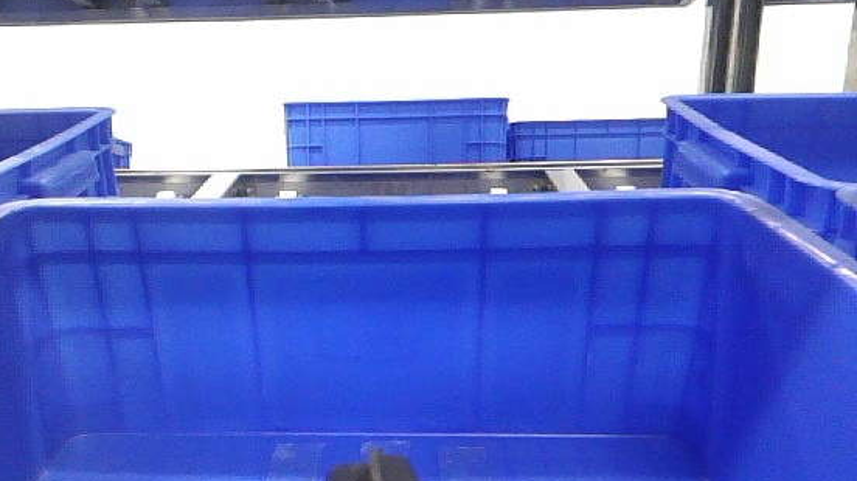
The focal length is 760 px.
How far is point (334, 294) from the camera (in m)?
0.45
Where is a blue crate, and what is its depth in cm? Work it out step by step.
Location: (413, 132)
Opposite edges: (288, 134), (506, 129)
Apparent size = √((506 − 288)² + (134 − 129)²) = 218 px
True size ≈ 38.7 cm
Depth = focal length × true size / apparent size = 760 × 38.7 / 218 = 134.9 cm
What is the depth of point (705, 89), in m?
1.69
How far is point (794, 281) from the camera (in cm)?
34.6
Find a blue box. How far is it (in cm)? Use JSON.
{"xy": [117, 390], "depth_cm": 48.1}
